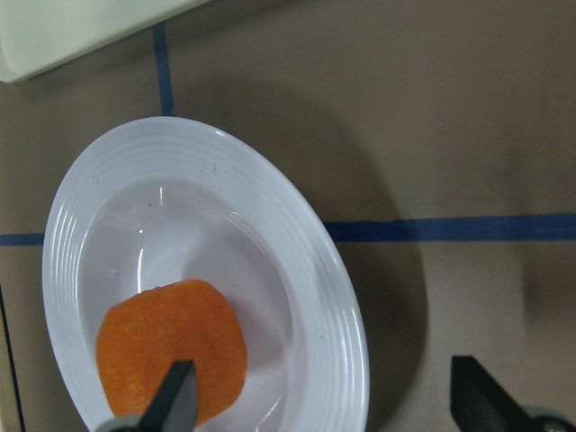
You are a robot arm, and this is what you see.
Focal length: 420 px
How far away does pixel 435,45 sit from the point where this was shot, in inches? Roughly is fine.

~7 inches

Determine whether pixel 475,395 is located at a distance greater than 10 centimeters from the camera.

Yep

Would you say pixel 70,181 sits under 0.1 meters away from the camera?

Nope

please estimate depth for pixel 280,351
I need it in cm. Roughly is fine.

~22 centimeters

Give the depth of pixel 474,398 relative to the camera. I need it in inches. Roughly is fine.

~5 inches

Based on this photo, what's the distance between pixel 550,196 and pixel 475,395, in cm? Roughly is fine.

~8 centimeters

